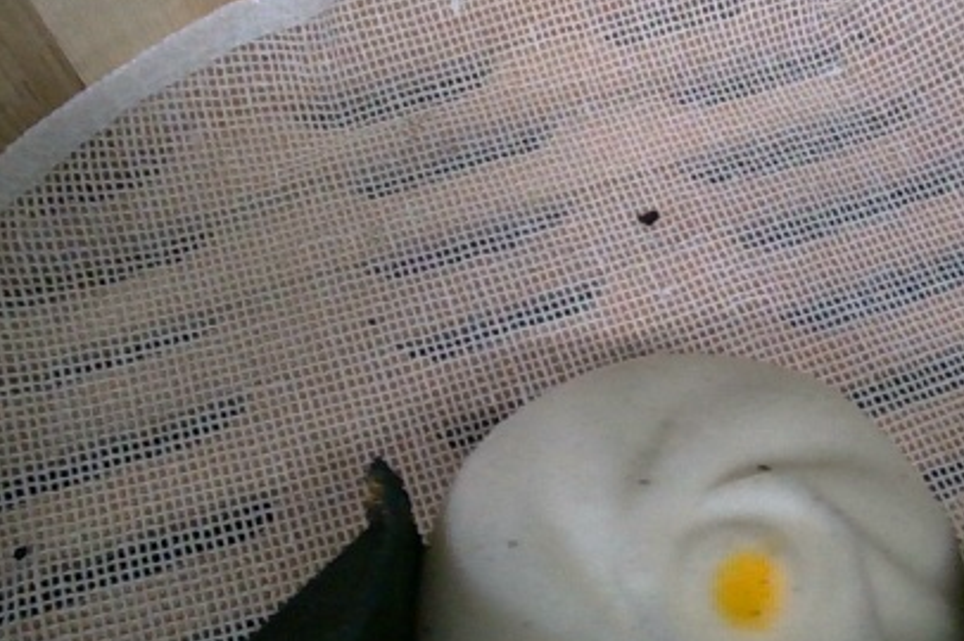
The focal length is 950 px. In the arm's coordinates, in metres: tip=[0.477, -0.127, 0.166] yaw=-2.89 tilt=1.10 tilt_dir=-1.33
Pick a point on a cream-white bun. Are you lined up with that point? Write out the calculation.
Cream-white bun: pixel (687, 625)
Spot straight below the gripper: (684, 537)
Gap right in the picture ≈ -0.003 m
Gap up in the picture ≈ -0.015 m
Picture right, in the arm's axes = (cos(yaw), sin(yaw)) = (cos(-2.89), sin(-2.89)) = (-0.969, -0.249)
Picture up, in the arm's axes = (-sin(yaw), cos(yaw)) = (0.249, -0.969)
Move = gap right * picture right + gap up * picture up = -0.003 * (-0.969, -0.249) + (-0.015) * (0.249, -0.969) = (-0.001, 0.015) m
New position = tip + move = (0.477, -0.127) + (-0.001, 0.015) = (0.476, -0.112) m
Distance to move = sqrt((-0.001)^2 + 0.015^2) = 0.015 m
Lined up (within 0.02 m)? 0.015 < 0.02, so yes
